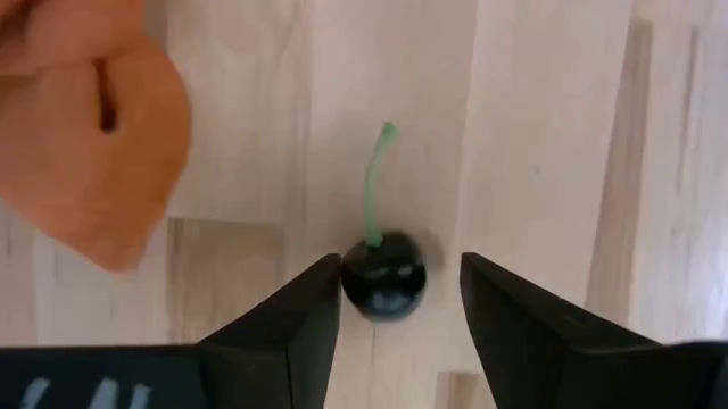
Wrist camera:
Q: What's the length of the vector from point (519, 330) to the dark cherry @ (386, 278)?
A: Approx. 3.6 cm
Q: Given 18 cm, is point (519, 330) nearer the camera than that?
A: Yes
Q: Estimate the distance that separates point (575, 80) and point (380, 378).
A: Approx. 11.3 cm
